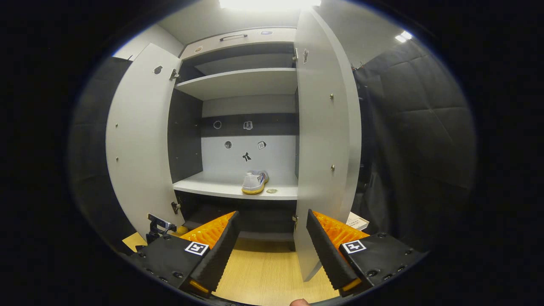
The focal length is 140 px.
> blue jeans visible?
no
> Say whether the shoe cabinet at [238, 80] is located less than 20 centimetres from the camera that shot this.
no
